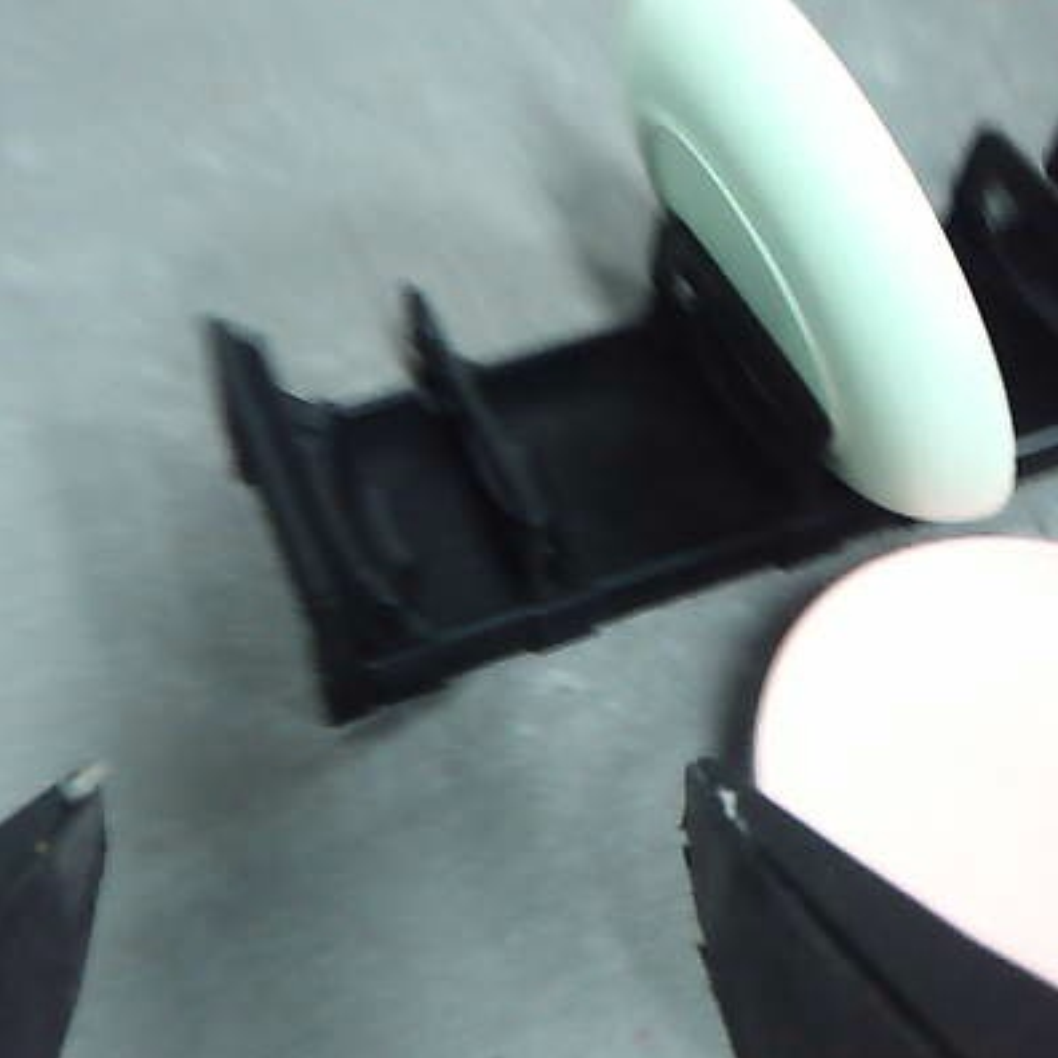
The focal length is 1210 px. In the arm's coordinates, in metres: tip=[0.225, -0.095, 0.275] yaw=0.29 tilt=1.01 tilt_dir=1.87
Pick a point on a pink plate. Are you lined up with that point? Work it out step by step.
Pink plate: pixel (997, 712)
Where the gripper would land if lowered straight down: below the image
Error right in the image ≈ 0.191 m
Error up in the image ≈ 0.140 m
Image right, in the arm's axes = (cos(yaw), sin(yaw)) = (cos(0.29), sin(0.29)) = (0.958, 0.286)
Image up, in the arm's axes = (-sin(yaw), cos(yaw)) = (-0.286, 0.958)
Move = error right * image right + error up * image up = 0.191 * (0.958, 0.286) + 0.140 * (-0.286, 0.958) = (0.143, 0.189) m
Goal = tip + move = (0.225, -0.095) + (0.143, 0.189) = (0.368, 0.094) m
Length of the move = sqrt(0.143^2 + 0.189^2) = 0.237 m
Lined up (within 0.02 m)? 0.237 >= 0.02, so no
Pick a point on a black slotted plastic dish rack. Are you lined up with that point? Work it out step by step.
Black slotted plastic dish rack: pixel (468, 516)
Where the gripper would land if lowered straight down: below the image
Error right in the image ≈ 0.021 m
Error up in the image ≈ 0.217 m
Image right, in the arm's axes = (cos(yaw), sin(yaw)) = (cos(0.29), sin(0.29)) = (0.958, 0.286)
Image up, in the arm's axes = (-sin(yaw), cos(yaw)) = (-0.286, 0.958)
Move = error right * image right + error up * image up = 0.021 * (0.958, 0.286) + 0.217 * (-0.286, 0.958) = (-0.042, 0.214) m
Goal = tip + move = (0.225, -0.095) + (-0.042, 0.214) = (0.183, 0.119) m
Length of the move = sqrt((-0.042)^2 + 0.214^2) = 0.218 m
Lined up (within 0.02 m)? 0.218 >= 0.02, so no
